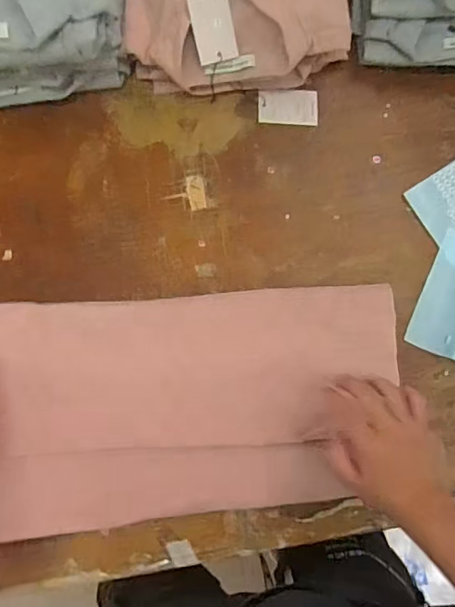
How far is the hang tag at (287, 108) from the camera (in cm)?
62.9
